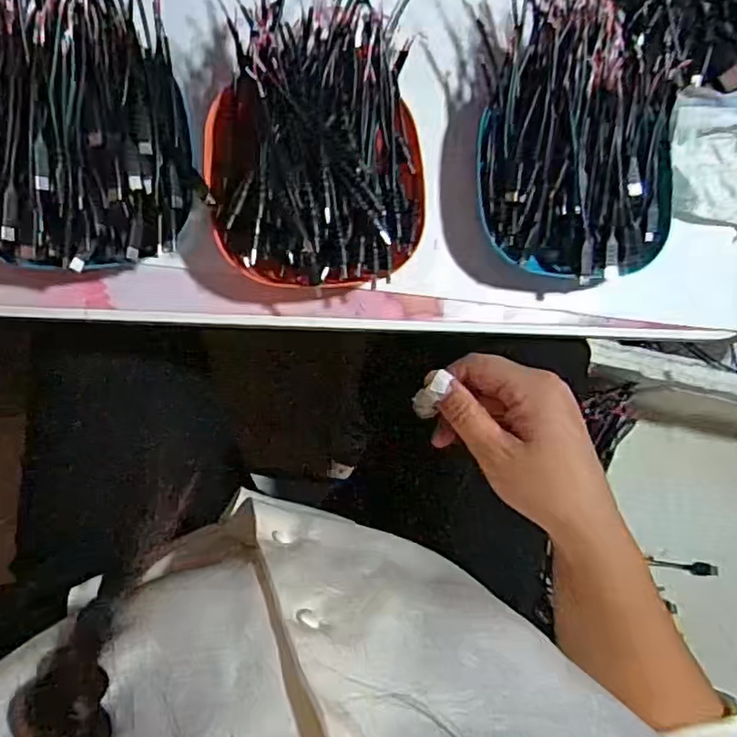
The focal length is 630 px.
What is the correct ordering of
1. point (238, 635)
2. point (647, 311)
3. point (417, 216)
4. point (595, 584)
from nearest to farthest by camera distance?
point (238, 635)
point (595, 584)
point (417, 216)
point (647, 311)

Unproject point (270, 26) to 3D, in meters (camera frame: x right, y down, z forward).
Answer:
(-0.059, -0.204, 0.380)

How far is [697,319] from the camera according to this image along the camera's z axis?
1.723 feet

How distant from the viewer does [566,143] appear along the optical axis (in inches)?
16.80

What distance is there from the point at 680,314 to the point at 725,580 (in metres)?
0.48

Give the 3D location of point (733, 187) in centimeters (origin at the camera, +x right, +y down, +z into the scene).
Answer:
(26.1, -13.0, 47.8)

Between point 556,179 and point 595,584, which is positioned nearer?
point 595,584

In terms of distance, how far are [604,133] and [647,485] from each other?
2.017 feet

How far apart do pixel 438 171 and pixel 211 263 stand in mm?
171

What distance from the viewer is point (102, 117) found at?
362mm

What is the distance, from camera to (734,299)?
50.7 centimetres

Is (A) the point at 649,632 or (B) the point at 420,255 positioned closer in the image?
(A) the point at 649,632

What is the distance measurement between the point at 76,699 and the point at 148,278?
256 mm

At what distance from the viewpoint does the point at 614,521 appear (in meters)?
0.36

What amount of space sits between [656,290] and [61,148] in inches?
17.92

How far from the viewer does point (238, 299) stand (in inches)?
16.47

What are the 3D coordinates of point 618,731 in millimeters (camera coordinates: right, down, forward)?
(111, 163, 288)

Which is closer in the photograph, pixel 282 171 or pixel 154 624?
pixel 154 624

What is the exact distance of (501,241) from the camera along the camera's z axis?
1.406 ft

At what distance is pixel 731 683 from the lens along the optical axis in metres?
0.80

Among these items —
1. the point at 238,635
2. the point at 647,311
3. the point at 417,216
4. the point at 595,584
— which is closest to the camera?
the point at 238,635

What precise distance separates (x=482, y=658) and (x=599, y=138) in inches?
12.94

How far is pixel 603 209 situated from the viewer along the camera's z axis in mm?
439
